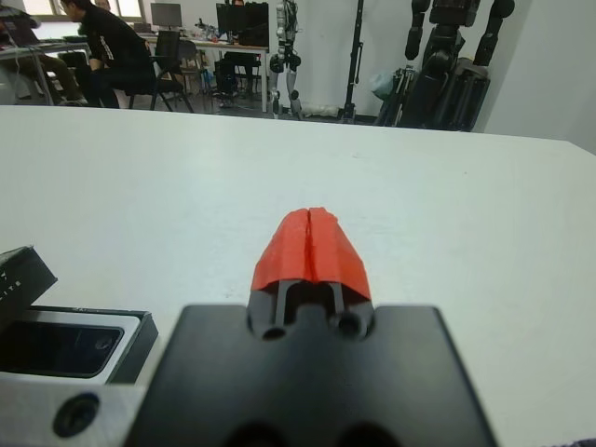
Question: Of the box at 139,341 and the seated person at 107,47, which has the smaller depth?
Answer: The box

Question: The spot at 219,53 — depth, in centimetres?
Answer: 327.1cm

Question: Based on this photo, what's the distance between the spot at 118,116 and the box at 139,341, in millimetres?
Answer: 620mm

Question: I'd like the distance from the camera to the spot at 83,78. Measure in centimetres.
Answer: 210.8cm

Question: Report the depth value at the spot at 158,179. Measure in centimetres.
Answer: 34.8cm

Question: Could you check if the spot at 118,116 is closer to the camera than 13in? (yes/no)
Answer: No

